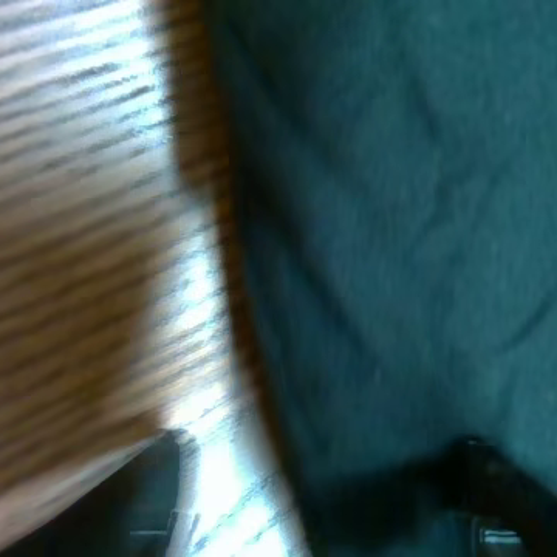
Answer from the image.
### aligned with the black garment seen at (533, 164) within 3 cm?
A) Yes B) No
B)

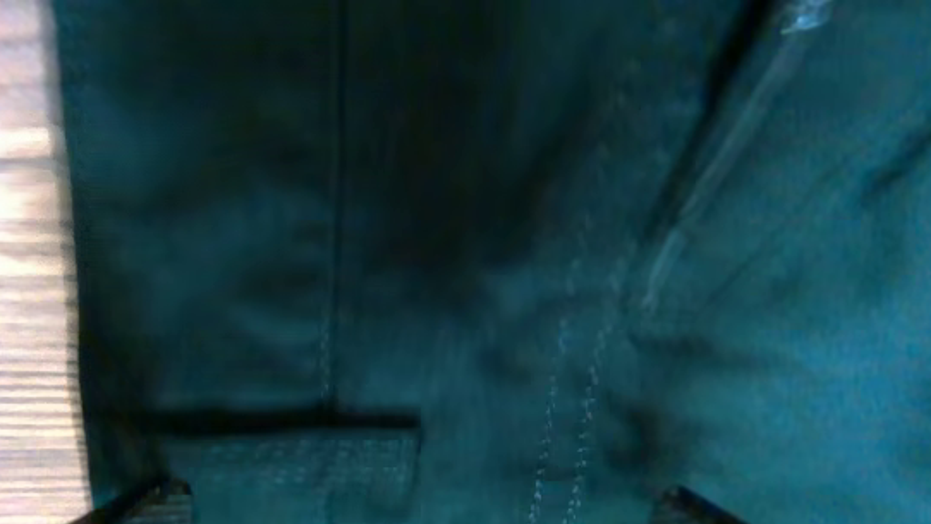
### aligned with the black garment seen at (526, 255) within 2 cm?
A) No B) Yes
A)

